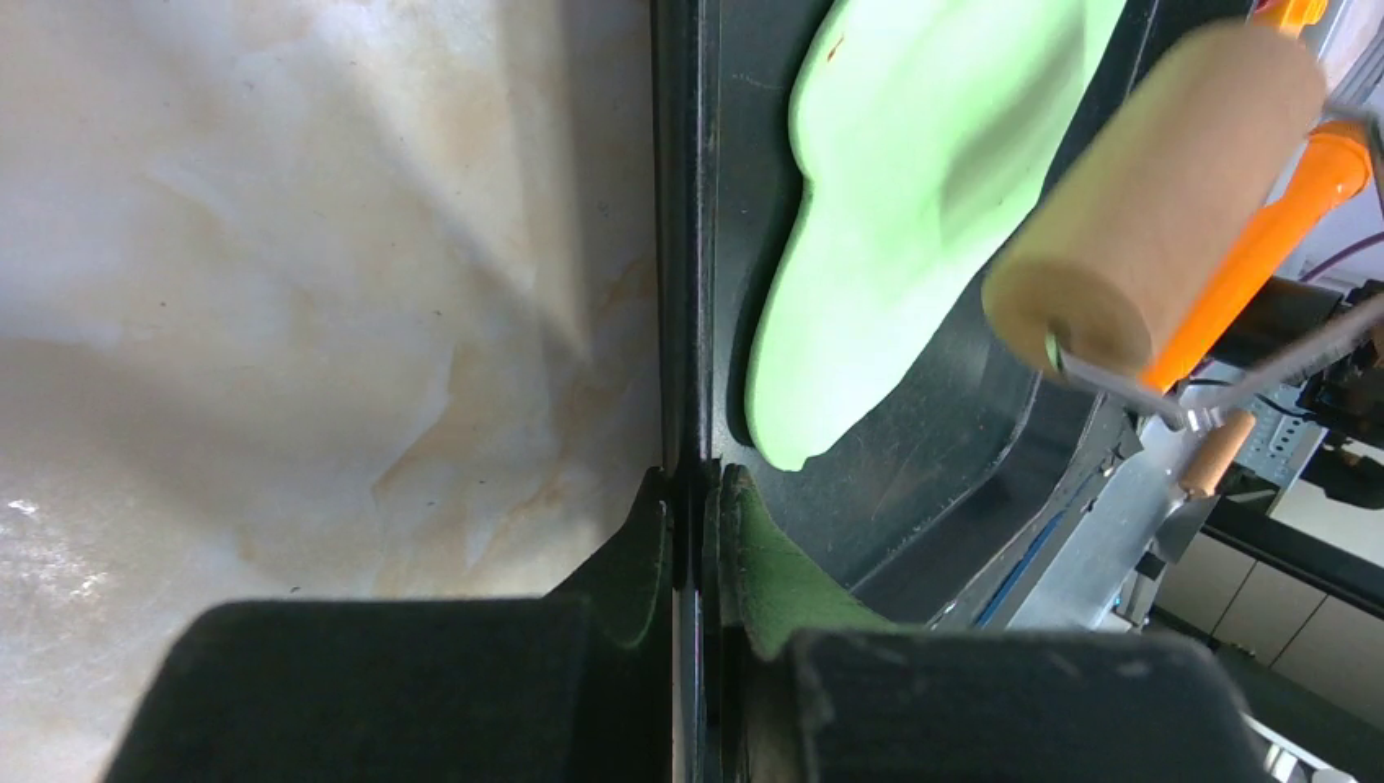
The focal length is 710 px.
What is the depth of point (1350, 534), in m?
3.083
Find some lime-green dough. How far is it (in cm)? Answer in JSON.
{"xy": [939, 88], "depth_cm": 16.0}
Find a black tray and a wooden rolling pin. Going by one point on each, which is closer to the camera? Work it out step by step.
Black tray: pixel (914, 509), depth: about 27.2 cm
Wooden rolling pin: pixel (1112, 256), depth: about 14.8 cm
Depths: 14.8 < 27.2
Closer to the camera: wooden rolling pin
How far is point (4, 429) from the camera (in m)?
0.077
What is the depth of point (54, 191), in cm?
7.2
